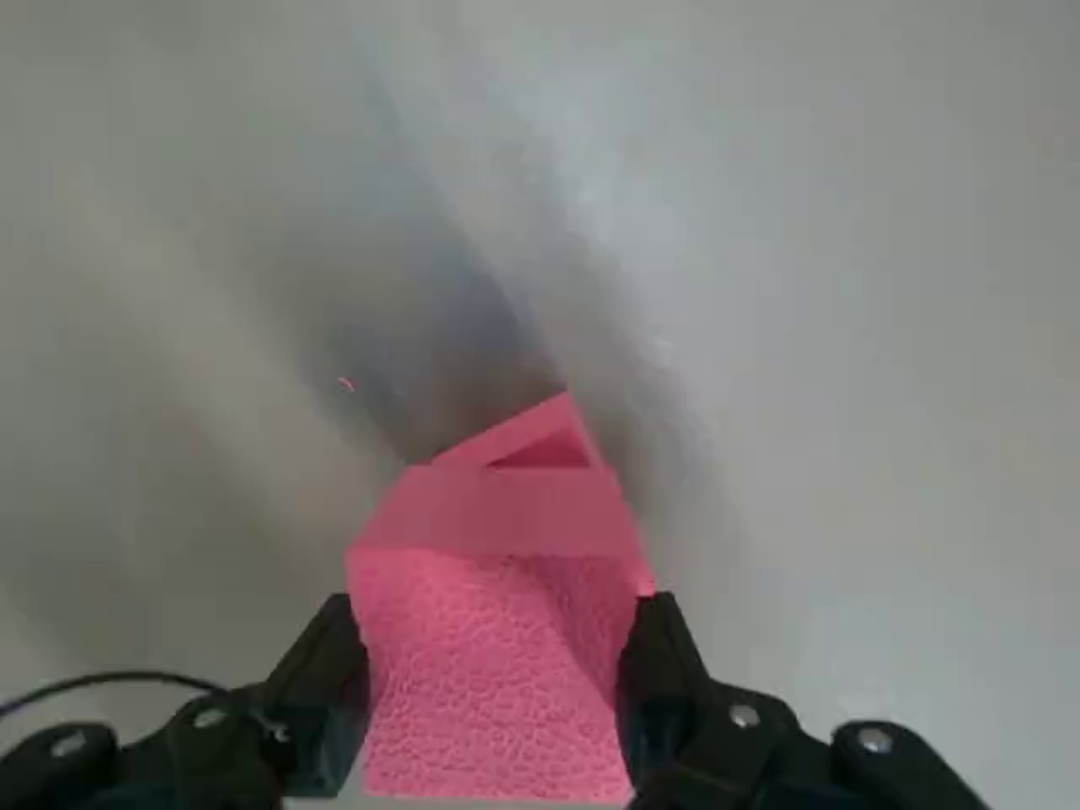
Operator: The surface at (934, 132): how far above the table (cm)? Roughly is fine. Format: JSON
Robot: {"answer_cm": 0}
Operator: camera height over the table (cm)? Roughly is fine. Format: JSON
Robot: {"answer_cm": 25}
